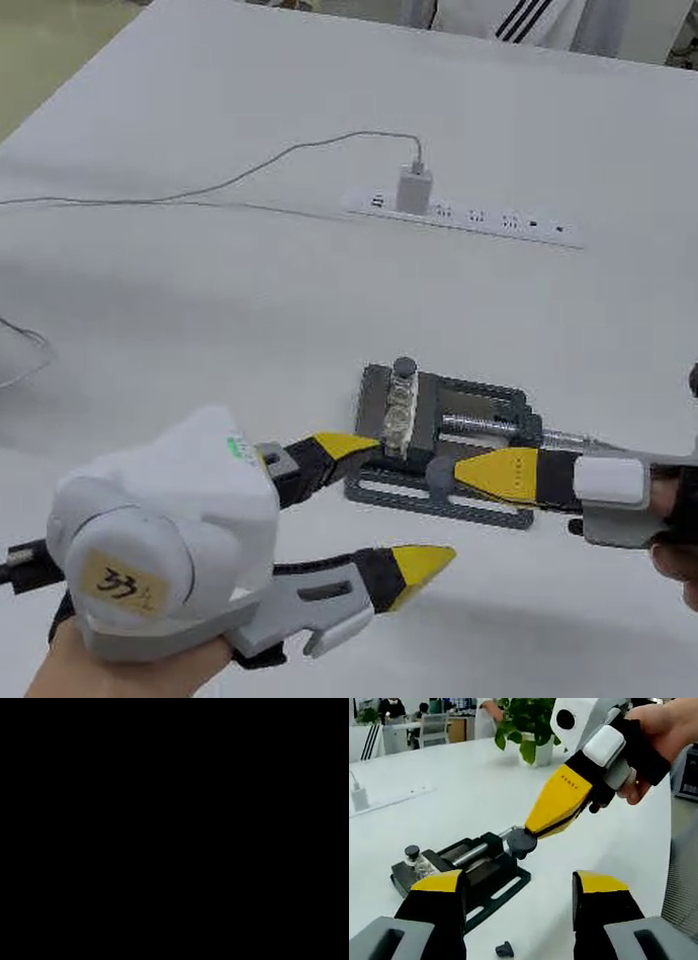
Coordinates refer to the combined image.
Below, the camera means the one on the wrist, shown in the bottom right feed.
Q: I need the depth offset of the vise at <468, 861> relative to the loose rubber stopper at <505, 950>, please. Reply in plain English.
A: Just about 8 cm.
Q: Give me the range from the camera to the point at <501, 745>. Reply in plain English.
A: It's 74 cm away.
Q: the point at <577, 748> or the point at <656, 799> nearer to camera
Reply in plain English.
A: the point at <577, 748>
Q: Which object has the greater depth, the point at <473, 794> or the point at <549, 822>? Reply in plain English.
A: The point at <473, 794> is more distant.
Q: Please report the distance between the lens and the point at <620, 822>. Reply in plain English.
A: Approximately 44 cm.
Q: Find the distance between the point at <505, 950> and the camera. Reply in plain English.
A: Roughly 19 cm from the viewpoint.
